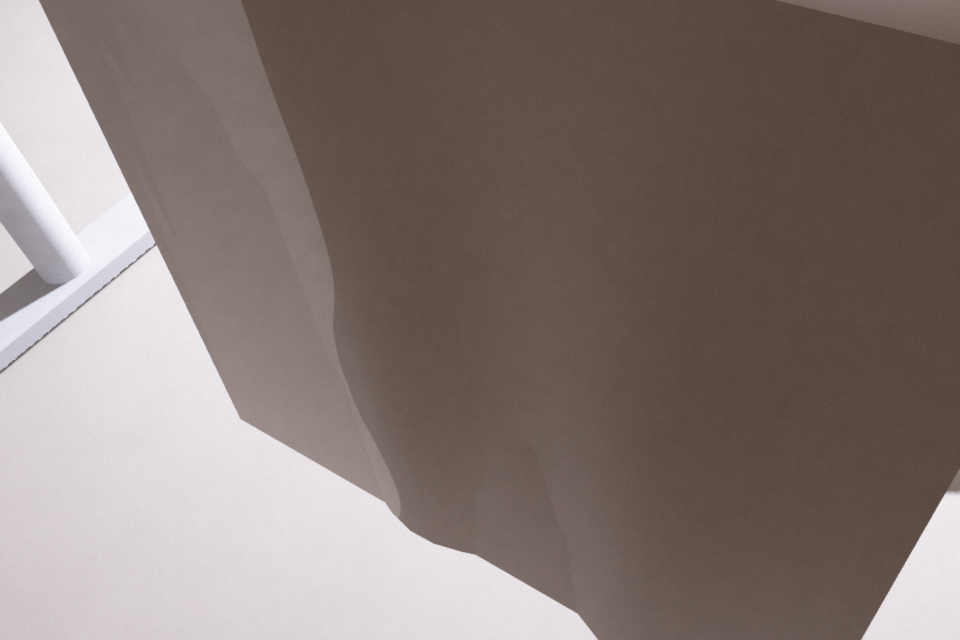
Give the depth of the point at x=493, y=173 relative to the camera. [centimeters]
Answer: 13.3 cm.
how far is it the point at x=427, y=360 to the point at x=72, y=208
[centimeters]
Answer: 33.7 cm.
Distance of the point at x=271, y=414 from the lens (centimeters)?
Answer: 27.3 cm.
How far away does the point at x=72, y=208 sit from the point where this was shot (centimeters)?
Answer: 45.2 cm.
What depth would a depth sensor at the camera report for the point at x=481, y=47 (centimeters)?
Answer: 11.6 cm.
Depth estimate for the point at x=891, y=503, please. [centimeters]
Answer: 12.8 cm.
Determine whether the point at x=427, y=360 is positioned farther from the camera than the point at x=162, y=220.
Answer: No.
